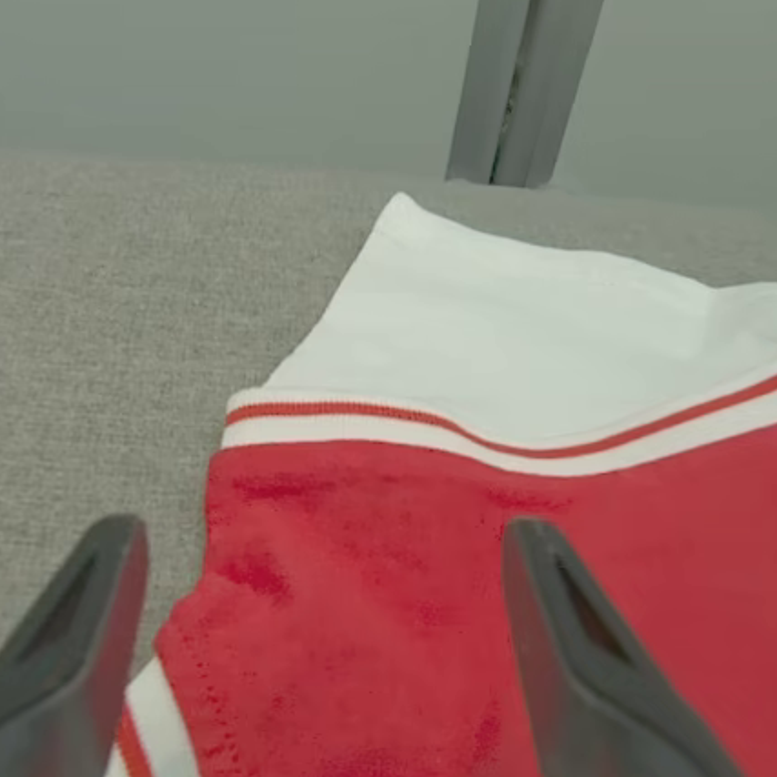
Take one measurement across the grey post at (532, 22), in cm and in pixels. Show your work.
Actual size ≈ 7.7 cm
Edges: (478, 12), (594, 35)
Size in pixels = sqrt((594 - 478)^2 + (35 - 12)^2) = 118 px
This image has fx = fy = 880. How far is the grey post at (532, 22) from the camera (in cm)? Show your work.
Depth = focal length * actual size / size in pixels = 880 * 7.7 / 118 = 57.4 cm
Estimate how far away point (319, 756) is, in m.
0.138
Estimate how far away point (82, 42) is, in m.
0.548
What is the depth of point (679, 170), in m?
0.623
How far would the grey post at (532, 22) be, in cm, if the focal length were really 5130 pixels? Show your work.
Depth = focal length * actual size / size in pixels = 5130 * 7.7 / 118 = 334.8 cm
